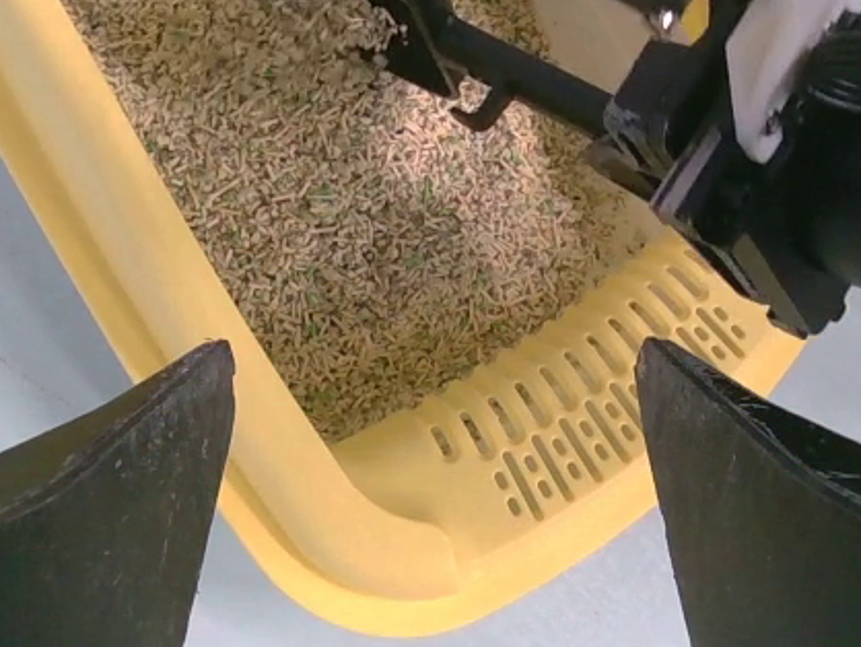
(1) From fingertips to the yellow litter box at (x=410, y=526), what's the distance (cm)?
Solution: Approximately 12.5 cm
